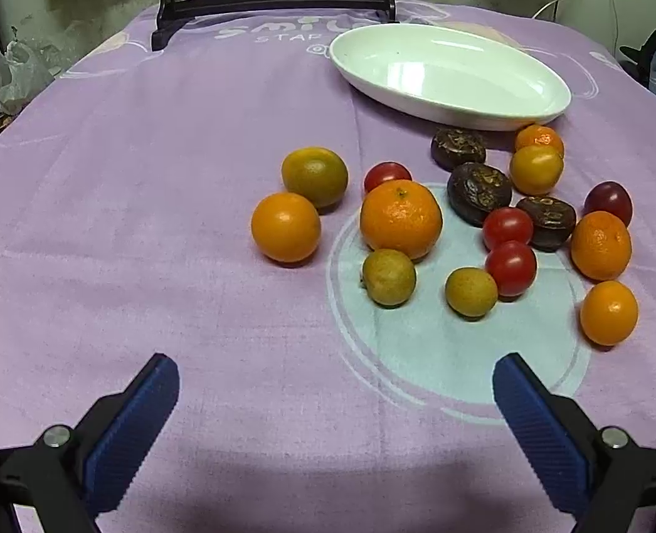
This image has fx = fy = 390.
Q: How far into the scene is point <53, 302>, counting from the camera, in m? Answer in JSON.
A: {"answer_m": 0.193}
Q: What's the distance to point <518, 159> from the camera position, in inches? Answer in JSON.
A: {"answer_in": 9.8}
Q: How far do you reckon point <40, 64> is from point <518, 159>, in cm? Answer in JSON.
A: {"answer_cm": 126.0}
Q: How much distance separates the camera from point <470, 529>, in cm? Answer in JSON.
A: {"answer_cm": 12.5}
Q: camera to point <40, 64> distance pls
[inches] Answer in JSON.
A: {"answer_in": 31.4}
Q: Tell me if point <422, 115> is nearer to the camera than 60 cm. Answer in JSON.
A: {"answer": true}
